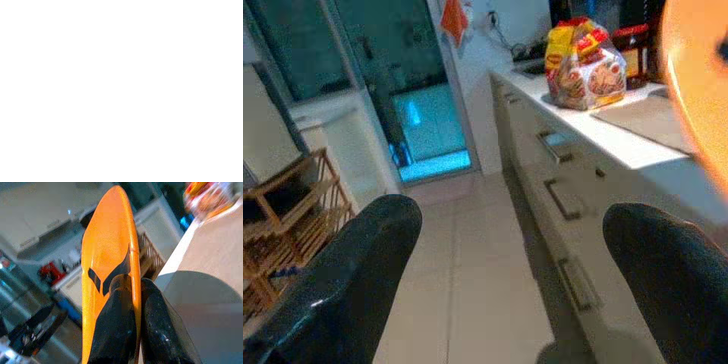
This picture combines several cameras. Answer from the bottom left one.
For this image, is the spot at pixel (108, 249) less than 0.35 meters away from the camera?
yes
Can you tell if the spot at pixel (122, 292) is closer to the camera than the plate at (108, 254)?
yes
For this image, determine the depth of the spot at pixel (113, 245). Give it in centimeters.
15.4 centimeters
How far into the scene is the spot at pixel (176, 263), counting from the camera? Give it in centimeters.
33.7 centimeters
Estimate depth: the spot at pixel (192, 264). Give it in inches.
11.2 inches
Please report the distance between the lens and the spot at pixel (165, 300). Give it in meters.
0.069 meters
